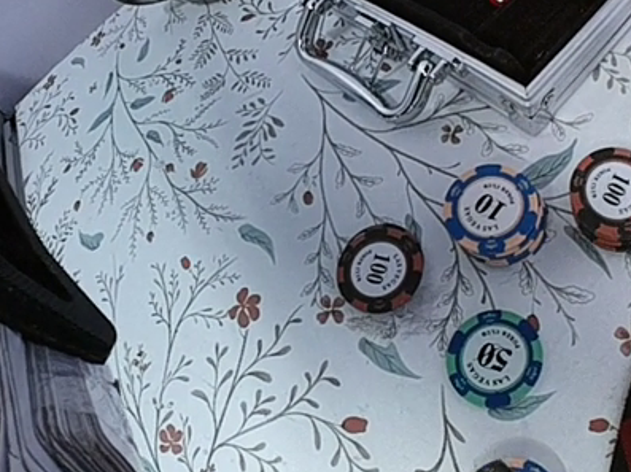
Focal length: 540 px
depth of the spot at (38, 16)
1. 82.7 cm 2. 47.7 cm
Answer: 2. 47.7 cm
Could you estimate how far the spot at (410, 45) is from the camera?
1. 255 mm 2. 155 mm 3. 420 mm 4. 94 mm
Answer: 1. 255 mm
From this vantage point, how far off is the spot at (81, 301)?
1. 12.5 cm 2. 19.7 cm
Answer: 1. 12.5 cm
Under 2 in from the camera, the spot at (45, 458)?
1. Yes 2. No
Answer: 2. No
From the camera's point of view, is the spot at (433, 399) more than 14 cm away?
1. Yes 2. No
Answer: 1. Yes
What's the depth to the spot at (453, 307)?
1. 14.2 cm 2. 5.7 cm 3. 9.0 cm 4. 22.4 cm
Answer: 4. 22.4 cm
